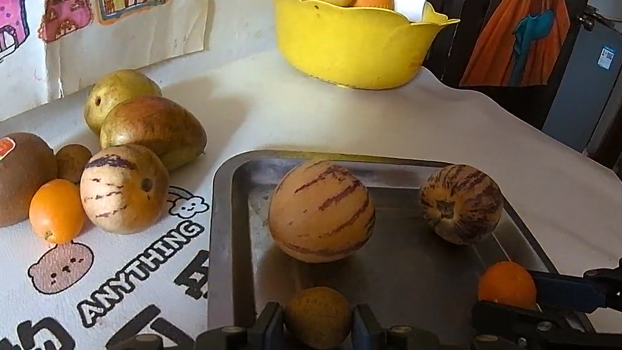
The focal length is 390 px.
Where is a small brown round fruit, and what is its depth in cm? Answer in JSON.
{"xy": [318, 316], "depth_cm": 15.3}
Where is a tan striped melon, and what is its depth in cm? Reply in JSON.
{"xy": [320, 219], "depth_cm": 17.7}
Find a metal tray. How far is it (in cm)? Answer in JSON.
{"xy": [414, 278], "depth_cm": 20.9}
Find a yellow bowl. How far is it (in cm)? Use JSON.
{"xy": [370, 48], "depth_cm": 34.6}
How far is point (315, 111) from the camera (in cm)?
34.9
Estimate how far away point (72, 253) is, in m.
0.179
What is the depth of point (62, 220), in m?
0.170
